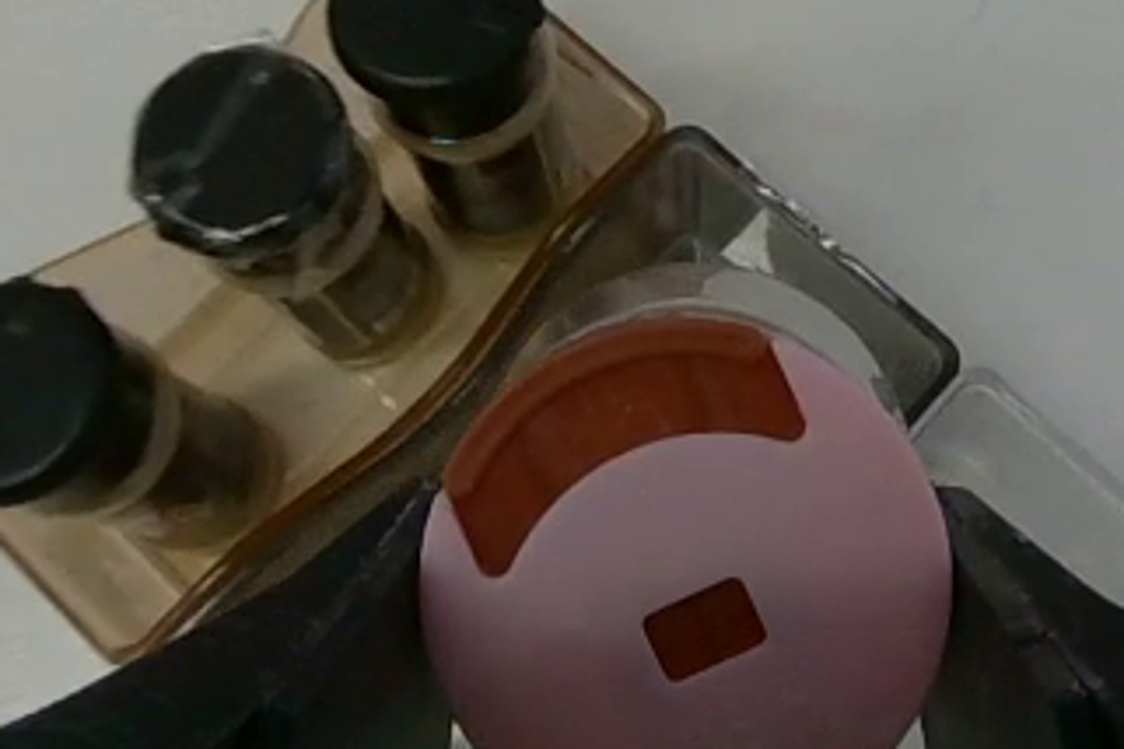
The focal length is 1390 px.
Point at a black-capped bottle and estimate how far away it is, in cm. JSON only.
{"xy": [250, 162], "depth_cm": 24.7}
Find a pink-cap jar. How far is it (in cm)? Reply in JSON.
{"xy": [684, 540], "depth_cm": 11.5}
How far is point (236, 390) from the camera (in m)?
0.345
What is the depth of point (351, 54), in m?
0.254
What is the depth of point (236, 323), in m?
0.349
